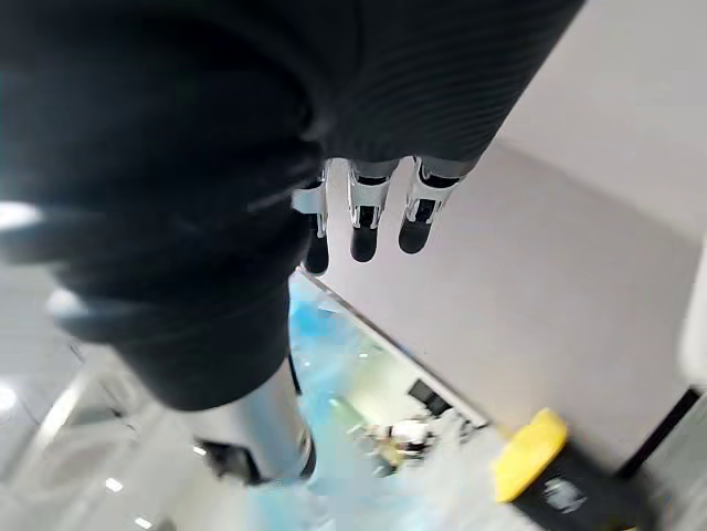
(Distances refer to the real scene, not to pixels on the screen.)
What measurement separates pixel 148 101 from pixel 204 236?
0.022m

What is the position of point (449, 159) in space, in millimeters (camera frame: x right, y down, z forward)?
(27, -31, 86)

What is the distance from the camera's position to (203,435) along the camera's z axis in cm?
14.8

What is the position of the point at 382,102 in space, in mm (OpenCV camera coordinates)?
(7, -33, 62)

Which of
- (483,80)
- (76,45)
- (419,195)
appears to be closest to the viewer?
(76,45)

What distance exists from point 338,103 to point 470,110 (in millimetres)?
28

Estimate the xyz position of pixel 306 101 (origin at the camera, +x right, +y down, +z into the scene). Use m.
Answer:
(-0.006, -0.030, 0.055)

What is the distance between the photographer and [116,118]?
4.4 cm

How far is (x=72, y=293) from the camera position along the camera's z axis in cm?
6.0

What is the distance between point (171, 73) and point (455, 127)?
0.056 metres

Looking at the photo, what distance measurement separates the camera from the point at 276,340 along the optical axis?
0.287ft

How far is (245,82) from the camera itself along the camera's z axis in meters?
0.047

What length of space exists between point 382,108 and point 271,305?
0.048 metres

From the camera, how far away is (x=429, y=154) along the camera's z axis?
8.3cm

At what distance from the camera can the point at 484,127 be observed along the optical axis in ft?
0.244

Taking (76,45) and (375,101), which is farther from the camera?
(375,101)

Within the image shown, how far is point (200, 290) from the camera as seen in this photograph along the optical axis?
0.065 metres

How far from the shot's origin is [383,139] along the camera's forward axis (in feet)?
0.239

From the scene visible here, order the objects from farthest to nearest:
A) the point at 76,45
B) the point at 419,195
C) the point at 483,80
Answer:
the point at 419,195, the point at 483,80, the point at 76,45

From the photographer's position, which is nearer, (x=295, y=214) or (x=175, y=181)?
(x=175, y=181)

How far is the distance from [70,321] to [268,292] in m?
0.037

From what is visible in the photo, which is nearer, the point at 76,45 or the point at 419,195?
the point at 76,45

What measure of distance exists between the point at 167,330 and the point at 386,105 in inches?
2.43
